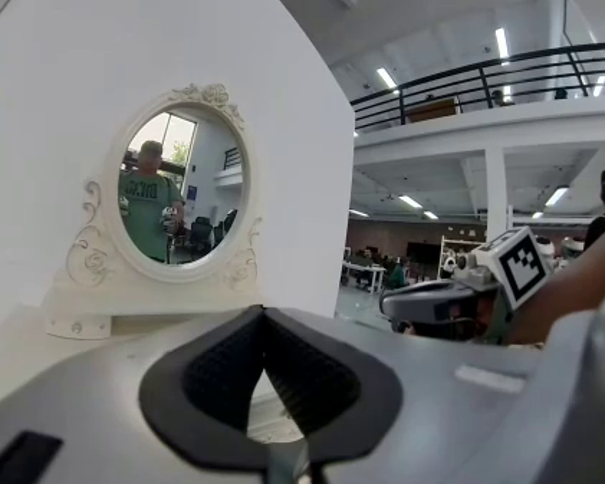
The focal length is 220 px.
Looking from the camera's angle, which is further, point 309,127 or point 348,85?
point 348,85

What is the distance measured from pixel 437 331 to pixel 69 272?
0.803 meters

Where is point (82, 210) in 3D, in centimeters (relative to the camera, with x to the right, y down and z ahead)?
(-59.6, -6.2, 40.5)

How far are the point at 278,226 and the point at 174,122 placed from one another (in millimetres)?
588

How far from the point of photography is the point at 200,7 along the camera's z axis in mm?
488

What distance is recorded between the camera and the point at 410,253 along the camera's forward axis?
656.7cm

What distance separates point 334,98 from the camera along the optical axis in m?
1.175

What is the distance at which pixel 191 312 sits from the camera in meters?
0.591

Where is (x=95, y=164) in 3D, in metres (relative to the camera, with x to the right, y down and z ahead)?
(-0.569, -0.198, 0.405)

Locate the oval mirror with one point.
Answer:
[177, 194]

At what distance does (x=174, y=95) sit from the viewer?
1.692ft

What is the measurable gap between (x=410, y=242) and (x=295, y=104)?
6651 mm

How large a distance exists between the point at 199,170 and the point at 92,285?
1.682 ft

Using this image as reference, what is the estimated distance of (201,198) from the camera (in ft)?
2.290

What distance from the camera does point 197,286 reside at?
0.704 m

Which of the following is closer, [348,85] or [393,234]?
[348,85]

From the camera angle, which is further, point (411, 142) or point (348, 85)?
point (348, 85)

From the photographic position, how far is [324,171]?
115.2 centimetres
